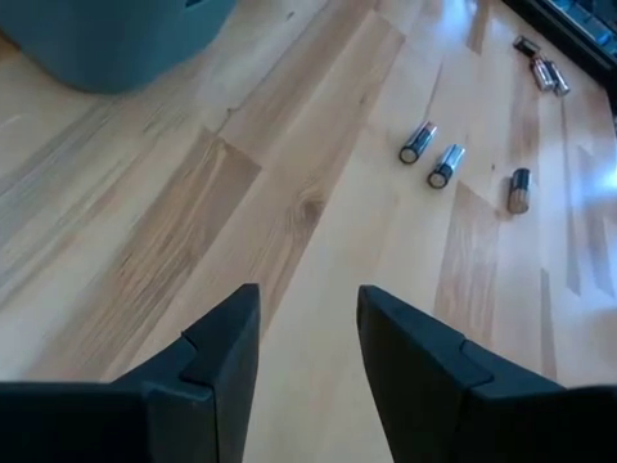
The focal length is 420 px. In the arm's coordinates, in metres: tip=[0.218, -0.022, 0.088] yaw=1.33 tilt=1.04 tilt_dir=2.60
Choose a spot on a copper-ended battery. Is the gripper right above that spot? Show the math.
Copper-ended battery: pixel (521, 179)
Going straight down, the gripper lands at: (207, 387)
Gap right in the image ≈ 0.249 m
Gap up in the image ≈ 0.194 m
Image right, in the arm's axes = (cos(yaw), sin(yaw)) = (cos(1.33), sin(1.33)) = (0.238, 0.971)
Image up, in the arm's axes = (-sin(yaw), cos(yaw)) = (-0.971, 0.238)
Move = gap right × image right + gap up × image up = 0.249 × (0.238, 0.971) + 0.194 × (-0.971, 0.238) = (-0.129, 0.288) m
New position = tip + move = (0.218, -0.022) + (-0.129, 0.288) = (0.089, 0.266) m
Distance to move = √((-0.129)² + 0.288²) = 0.316 m
Lined up (within 0.02 m)? 0.316 ≥ 0.02, so no
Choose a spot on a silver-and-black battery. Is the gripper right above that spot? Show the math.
Silver-and-black battery: pixel (413, 149)
Going straight down, the gripper lands at: (207, 387)
Gap right in the image ≈ 0.129 m
Gap up in the image ≈ 0.176 m
Image right, in the arm's axes = (cos(yaw), sin(yaw)) = (cos(1.33), sin(1.33)) = (0.238, 0.971)
Image up, in the arm's axes = (-sin(yaw), cos(yaw)) = (-0.971, 0.238)
Move = gap right × image right + gap up × image up = 0.129 × (0.238, 0.971) + 0.176 × (-0.971, 0.238) = (-0.140, 0.167) m
New position = tip + move = (0.218, -0.022) + (-0.140, 0.167) = (0.078, 0.145) m
Distance to move = √((-0.140)² + 0.167²) = 0.218 m
Lined up (within 0.02 m)? 0.218 ≥ 0.02, so no
